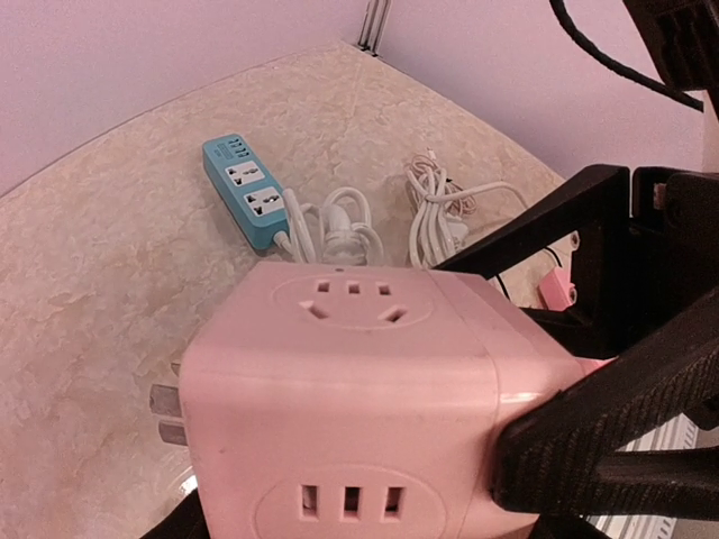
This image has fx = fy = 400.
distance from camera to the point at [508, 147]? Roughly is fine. I'd estimate 61 cm.
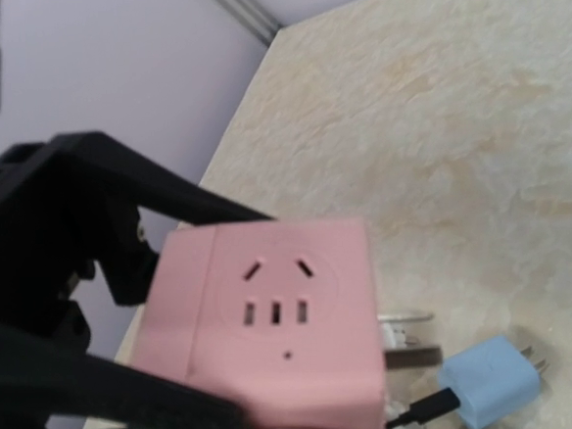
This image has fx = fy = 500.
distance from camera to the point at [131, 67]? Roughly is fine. I'd estimate 67 cm.
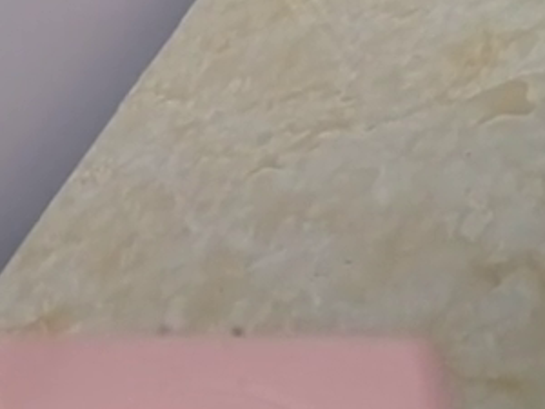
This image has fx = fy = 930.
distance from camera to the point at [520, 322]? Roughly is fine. I'd estimate 39 cm.
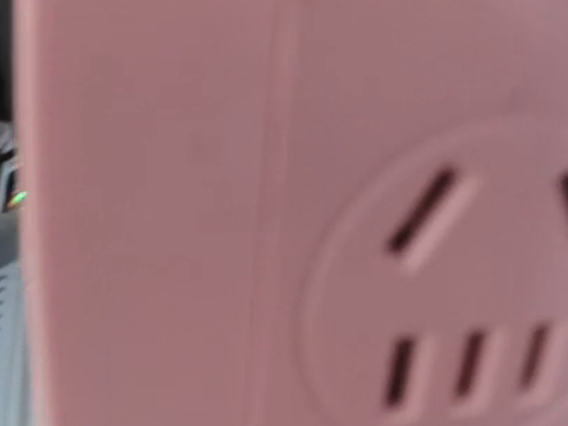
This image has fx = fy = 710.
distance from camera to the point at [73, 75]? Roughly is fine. I'd estimate 4 cm.
